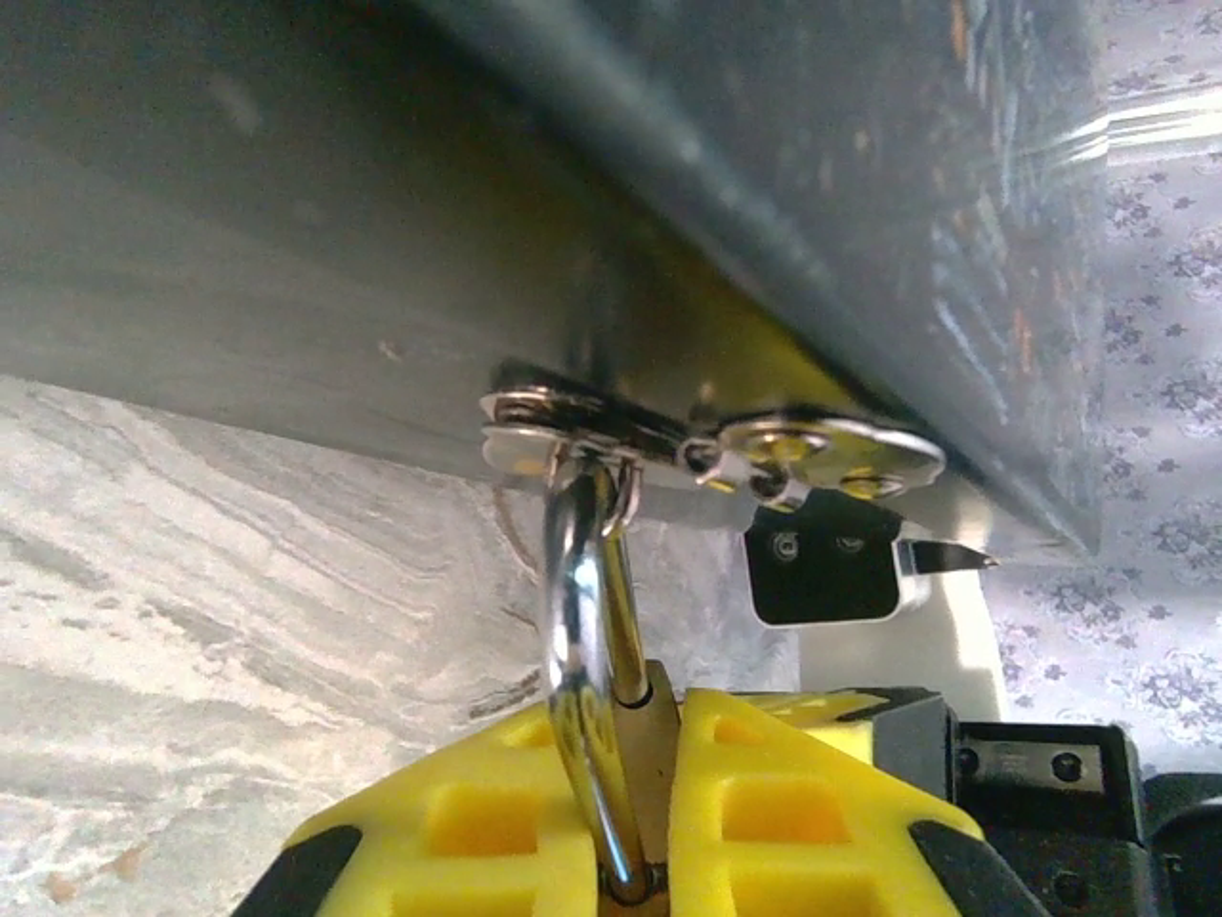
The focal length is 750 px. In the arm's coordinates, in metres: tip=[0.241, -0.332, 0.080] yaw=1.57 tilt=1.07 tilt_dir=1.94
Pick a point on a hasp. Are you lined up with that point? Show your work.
Hasp: at (711, 453)
Going straight down, the gripper lands at: (313, 647)
Gap right in the image: about -0.015 m (measured in the arm's xy plane; from this camera angle, the point appears right of the landing spot)
Gap up in the image: about 0.038 m
Image right, in the arm's axes = (cos(yaw), sin(yaw)) = (cos(1.57), sin(1.57)) = (0.001, 1.000)
Image up, in the arm's axes = (-sin(yaw), cos(yaw)) = (-1.000, 0.001)
Move = gap right * image right + gap up * image up = -0.015 * (0.001, 1.000) + 0.038 * (-1.000, 0.001) = (-0.038, -0.015) m
Target = tip + move = (0.241, -0.332) + (-0.038, -0.015) = (0.203, -0.347) m
Distance to move = sqrt((-0.038)^2 + (-0.015)^2) = 0.041 m
Lined up (within 0.02 m)? 0.041 >= 0.02, so no
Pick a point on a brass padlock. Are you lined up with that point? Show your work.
Brass padlock: at (663, 730)
Going straight down, the gripper lands at: (313, 647)
Gap right in the image: about -0.008 m (measured in the arm's xy plane; from this camera angle, the point appears right of the landing spot)
Gap up in the image: about 0.007 m (measured in the arm's xy plane; from this camera angle, the point appears below the landing spot)
Image right, in the arm's axes = (cos(yaw), sin(yaw)) = (cos(1.57), sin(1.57)) = (0.001, 1.000)
Image up, in the arm's axes = (-sin(yaw), cos(yaw)) = (-1.000, 0.001)
Move = gap right * image right + gap up * image up = -0.008 * (0.001, 1.000) + 0.007 * (-1.000, 0.001) = (-0.007, -0.008) m
Target = tip + move = (0.241, -0.332) + (-0.007, -0.008) = (0.234, -0.340) m
Distance to move = sqrt((-0.007)^2 + (-0.008)^2) = 0.011 m
Lined up (within 0.02 m)? 0.011 < 0.02, so yes
